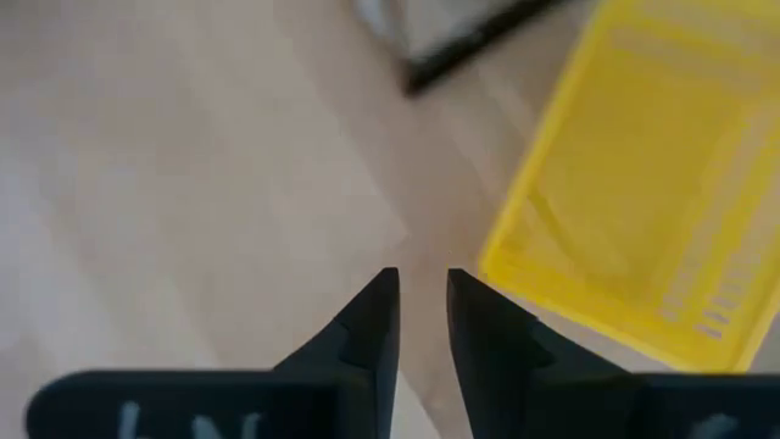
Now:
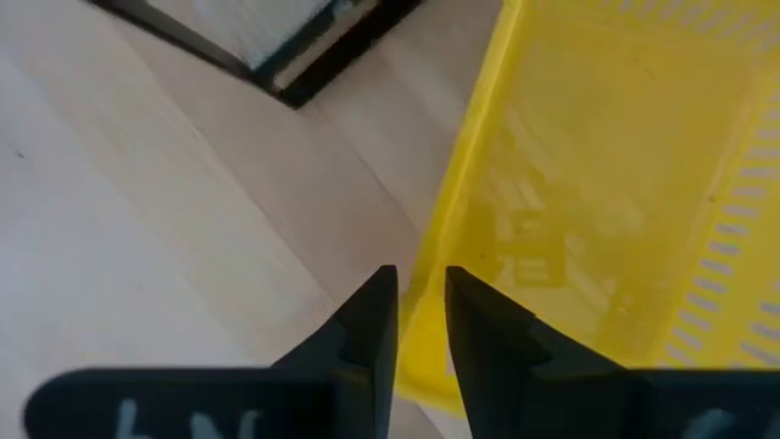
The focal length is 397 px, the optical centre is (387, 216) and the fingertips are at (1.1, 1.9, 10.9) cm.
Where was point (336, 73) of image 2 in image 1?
[442, 78]
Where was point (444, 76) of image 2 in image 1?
[523, 93]
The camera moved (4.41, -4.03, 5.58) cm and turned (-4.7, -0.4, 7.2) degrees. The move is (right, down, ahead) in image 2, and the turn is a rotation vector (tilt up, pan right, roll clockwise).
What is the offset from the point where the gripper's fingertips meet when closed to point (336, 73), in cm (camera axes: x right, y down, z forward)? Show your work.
Match in image 1: (442, 78)
Lens distortion: small
Without the rotation = (442, 78) rotated by (4.7, 0.4, -7.2) degrees = (426, 34)
Disparity in x = 426 - 336 = 90 px
Pixels from centre = 426 - 387 = 39 px
Depth = (focal length · move right - pixels from centre · move ahead) / disparity = (397 · 4.41 - 39 · 5.58) / 90 = (1750.77 - 217.62) / 90 = 1533.15 / 90 = 17.0 cm
Right of the camera = (x - centre x) · depth / focal length = (336 - 387) · 17.0 / 397 = -2.2 cm
Down from the camera = (y - centre y) · depth / focal length = (73 - 216) · 17.0 / 397 = -6.1 cm
From the fingertips = (right, down, depth) - fingertips = (-2.2, -6.1, 17.0) - (1.1, 1.9, 10.9) = (-3.3, -8.0, 6.1) cm
Between the fingers? no
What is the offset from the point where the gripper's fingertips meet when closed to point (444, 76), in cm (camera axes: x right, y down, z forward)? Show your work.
Match in image 1: (523, 93)
Lens distortion: small
Without the rotation = (523, 93) rotated by (4.7, 0.4, -7.2) degrees = (511, 39)
Disparity in x = 511 - 444 = 67 px
Pixels from centre = 511 - 387 = 124 px
Depth = (focal length · move right - pixels from centre · move ahead) / disparity = (397 · 4.41 - 124 · 5.58) / 67 = (1750.77 - 691.92) / 67 = 1058.85 / 67 = 15.8 cm
Right of the camera = (x - centre x) · depth / focal length = (444 - 387) · 15.8 / 397 = 2.3 cm
Down from the camera = (y - centre y) · depth / focal length = (76 - 216) · 15.8 / 397 = -5.6 cm
From the fingertips = (right, down, depth) - fingertips = (2.3, -5.6, 15.8) - (1.1, 1.9, 10.9) = (1.2, -7.5, 4.9) cm
Between the fingers? no
